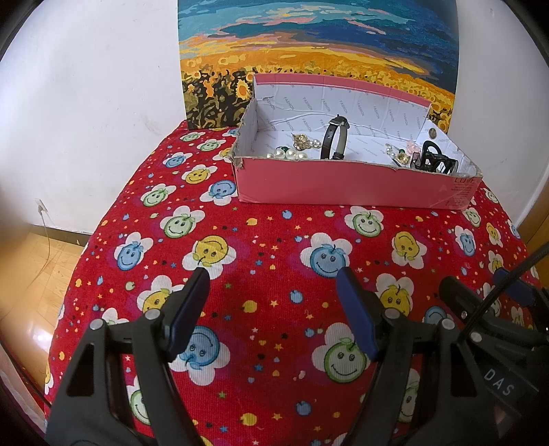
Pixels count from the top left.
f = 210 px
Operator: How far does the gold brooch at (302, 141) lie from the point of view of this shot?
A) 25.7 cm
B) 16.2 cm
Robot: A
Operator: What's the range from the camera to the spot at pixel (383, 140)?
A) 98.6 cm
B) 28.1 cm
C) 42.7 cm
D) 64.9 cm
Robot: B
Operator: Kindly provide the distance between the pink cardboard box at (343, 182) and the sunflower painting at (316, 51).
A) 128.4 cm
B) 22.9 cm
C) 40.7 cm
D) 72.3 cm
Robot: B
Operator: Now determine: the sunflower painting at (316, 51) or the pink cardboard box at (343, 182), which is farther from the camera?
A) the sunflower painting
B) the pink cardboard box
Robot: A
